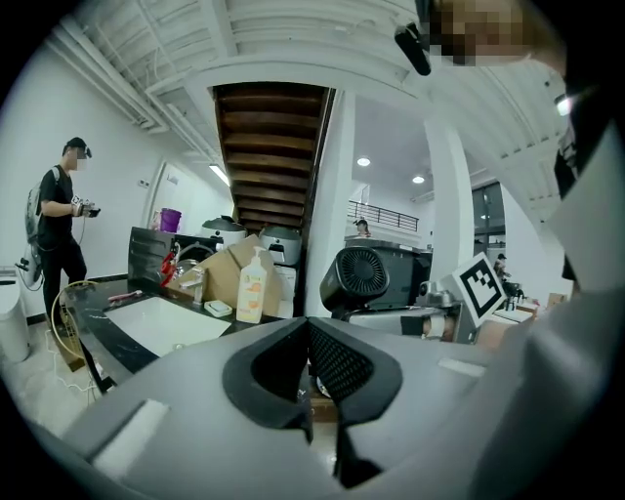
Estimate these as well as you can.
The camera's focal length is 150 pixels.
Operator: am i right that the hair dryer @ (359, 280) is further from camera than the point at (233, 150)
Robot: nope
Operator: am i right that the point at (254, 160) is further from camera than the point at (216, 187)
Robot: nope
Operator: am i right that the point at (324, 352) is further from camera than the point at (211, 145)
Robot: nope
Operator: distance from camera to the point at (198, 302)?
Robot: 57.0 cm
